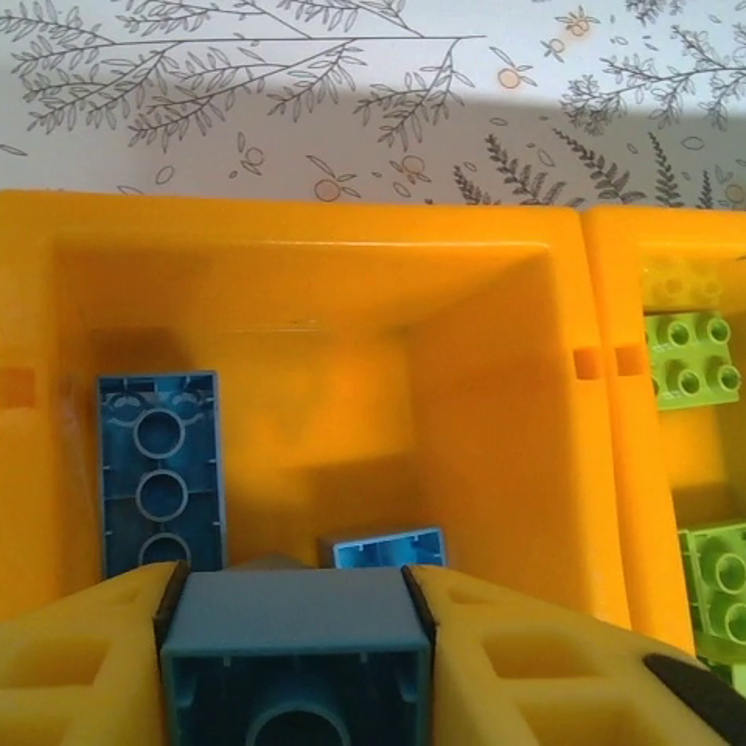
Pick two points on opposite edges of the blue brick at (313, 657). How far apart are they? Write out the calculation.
Physical span ≈ 3.1 cm
Edge pixels: (160, 657), (429, 657)
Apparent span = 429 − 160 = 269 px
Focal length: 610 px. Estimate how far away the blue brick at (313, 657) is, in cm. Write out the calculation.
Depth = focal length × physical span ÷ apparent span = 610 × 3.1 ÷ 269 = 7.0 cm
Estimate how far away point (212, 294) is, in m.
0.144
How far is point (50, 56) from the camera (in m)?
0.191
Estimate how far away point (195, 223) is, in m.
0.112
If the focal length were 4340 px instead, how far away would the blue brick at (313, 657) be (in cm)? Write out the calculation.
Depth = focal length × physical span ÷ apparent span = 4340 × 3.1 ÷ 269 = 50.0 cm
